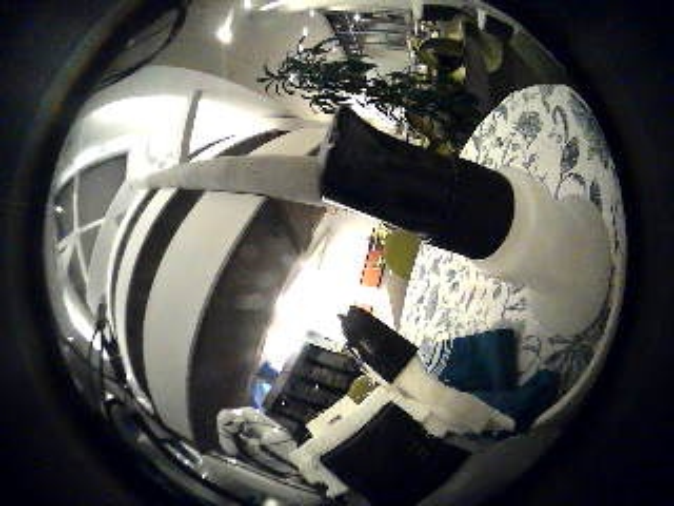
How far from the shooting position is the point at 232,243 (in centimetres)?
167.3

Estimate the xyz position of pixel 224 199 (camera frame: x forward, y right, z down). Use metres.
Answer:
(2.038, -1.658, -0.738)

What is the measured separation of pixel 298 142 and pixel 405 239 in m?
3.043

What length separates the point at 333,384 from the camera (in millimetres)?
3066

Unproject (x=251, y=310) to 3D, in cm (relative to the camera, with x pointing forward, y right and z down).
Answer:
(229.1, -134.1, 99.1)

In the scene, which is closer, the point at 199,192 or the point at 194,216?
the point at 194,216

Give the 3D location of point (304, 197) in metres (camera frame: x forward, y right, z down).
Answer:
(1.830, -0.371, -0.609)

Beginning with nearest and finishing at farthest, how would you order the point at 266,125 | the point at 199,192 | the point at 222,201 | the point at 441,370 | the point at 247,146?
the point at 441,370 → the point at 222,201 → the point at 199,192 → the point at 247,146 → the point at 266,125

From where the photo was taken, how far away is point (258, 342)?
263.9 centimetres

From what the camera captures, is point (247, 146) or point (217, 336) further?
point (247, 146)

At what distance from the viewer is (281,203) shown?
230.3 cm

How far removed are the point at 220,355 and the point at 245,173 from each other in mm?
2579

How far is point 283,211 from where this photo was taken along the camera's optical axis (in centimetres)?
241.4

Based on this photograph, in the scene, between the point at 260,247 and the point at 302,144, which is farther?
the point at 302,144

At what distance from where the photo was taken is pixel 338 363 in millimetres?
3421

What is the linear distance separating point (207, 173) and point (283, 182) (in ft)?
5.128

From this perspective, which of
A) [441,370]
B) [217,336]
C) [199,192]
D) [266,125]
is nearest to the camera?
[441,370]

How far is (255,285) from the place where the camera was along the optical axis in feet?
7.451

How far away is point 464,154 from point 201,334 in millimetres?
2542

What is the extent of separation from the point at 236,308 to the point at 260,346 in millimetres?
1409

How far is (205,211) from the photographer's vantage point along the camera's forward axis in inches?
76.08

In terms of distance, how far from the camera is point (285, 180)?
180.8 centimetres

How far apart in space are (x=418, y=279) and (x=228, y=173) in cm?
264.8
